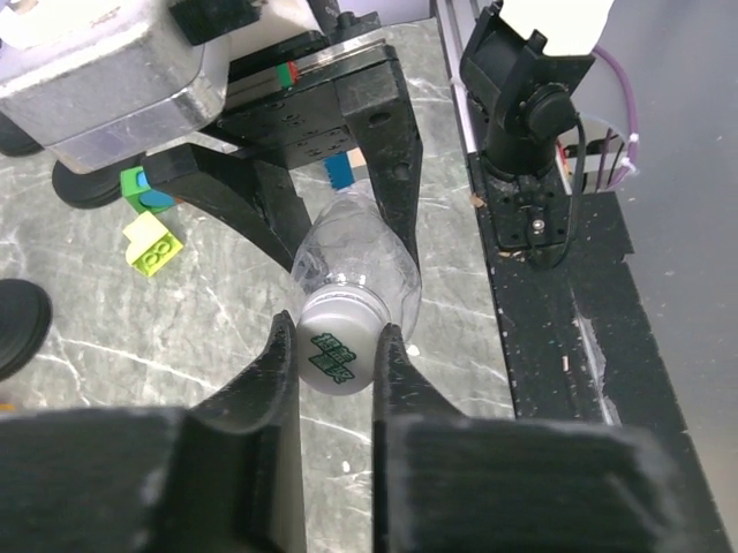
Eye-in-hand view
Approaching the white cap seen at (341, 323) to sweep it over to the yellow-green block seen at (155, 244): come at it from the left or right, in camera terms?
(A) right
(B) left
A
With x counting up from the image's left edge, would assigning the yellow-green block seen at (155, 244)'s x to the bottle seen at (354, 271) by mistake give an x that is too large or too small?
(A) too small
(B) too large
A
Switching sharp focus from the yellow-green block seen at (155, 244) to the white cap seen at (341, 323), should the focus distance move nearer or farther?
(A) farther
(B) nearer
B
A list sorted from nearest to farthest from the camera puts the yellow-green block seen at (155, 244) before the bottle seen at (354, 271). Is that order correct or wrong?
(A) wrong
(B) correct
A
